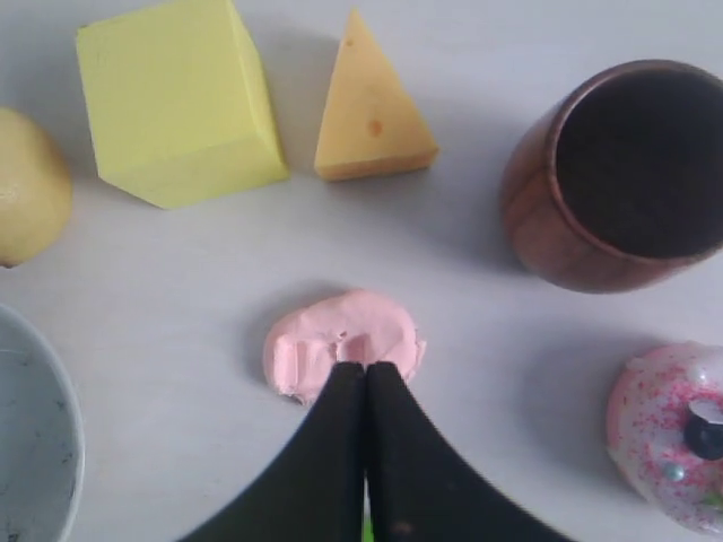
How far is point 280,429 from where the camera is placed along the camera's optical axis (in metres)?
0.244

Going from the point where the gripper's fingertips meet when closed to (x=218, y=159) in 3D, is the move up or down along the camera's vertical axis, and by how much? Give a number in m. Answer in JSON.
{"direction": "up", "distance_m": 0.068}

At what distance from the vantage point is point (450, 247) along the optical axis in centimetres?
24.9

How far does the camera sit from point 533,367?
24.0 centimetres

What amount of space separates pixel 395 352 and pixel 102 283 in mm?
139

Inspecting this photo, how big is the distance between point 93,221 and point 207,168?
0.079 meters

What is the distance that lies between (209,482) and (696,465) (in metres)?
0.189

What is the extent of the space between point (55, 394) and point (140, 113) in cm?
13.2

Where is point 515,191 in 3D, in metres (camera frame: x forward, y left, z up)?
(0.195, -0.055, 0.020)

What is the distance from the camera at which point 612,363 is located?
23.8cm

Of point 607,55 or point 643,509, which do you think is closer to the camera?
point 643,509

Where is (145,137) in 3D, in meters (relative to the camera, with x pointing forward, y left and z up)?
(0.200, 0.077, 0.040)

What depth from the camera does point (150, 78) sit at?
20.2 centimetres

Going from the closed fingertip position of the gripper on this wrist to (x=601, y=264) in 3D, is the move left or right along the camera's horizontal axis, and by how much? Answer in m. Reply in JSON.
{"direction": "right", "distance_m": 0.074}

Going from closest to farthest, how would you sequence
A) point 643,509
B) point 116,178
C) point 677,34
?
point 116,178 → point 643,509 → point 677,34

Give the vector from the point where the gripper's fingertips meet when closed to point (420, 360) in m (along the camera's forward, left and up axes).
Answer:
(0.120, -0.025, -0.014)

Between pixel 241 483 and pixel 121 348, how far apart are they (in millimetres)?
81

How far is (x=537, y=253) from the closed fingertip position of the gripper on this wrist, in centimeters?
10.6

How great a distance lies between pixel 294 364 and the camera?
0.237 m

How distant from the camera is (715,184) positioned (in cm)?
18.2

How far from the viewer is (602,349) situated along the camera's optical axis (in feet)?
0.784

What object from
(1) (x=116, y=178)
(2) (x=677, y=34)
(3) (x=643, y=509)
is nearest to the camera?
(1) (x=116, y=178)

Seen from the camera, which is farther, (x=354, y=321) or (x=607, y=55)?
(x=607, y=55)

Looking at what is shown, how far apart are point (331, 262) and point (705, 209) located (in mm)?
144

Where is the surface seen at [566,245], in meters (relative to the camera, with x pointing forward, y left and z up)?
(0.180, -0.066, 0.001)

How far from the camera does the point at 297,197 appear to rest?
257 mm
